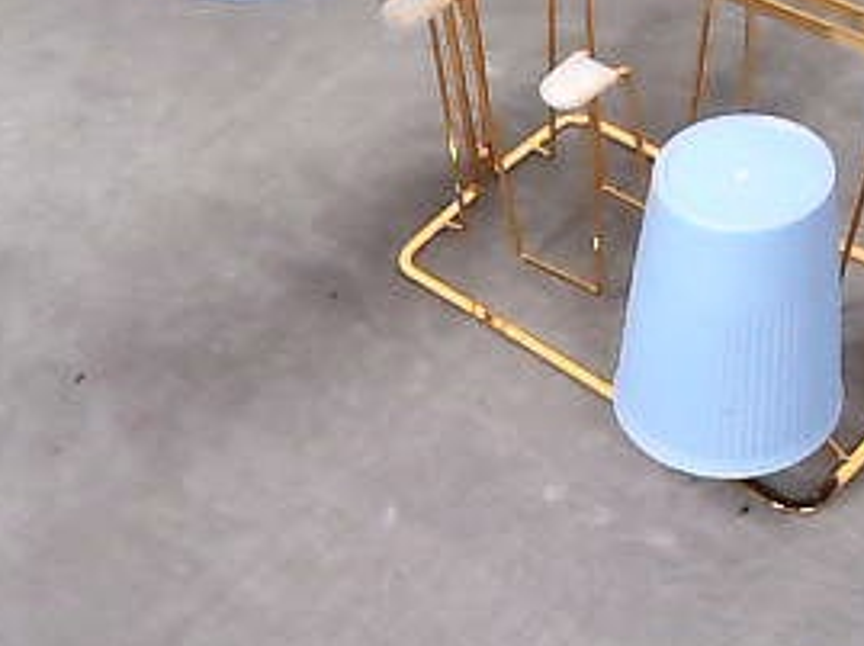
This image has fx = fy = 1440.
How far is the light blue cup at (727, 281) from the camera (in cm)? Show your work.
True size: about 12.4 cm
Endpoints: (727, 117), (727, 477)
Size in the image = 477 - 117 = 360 px
Distance = focal length * true size / size in the image = 1440 * 12.4 / 360 = 49.6 cm
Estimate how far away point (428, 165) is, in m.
0.698
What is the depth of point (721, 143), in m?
0.460
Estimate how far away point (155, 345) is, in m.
0.657
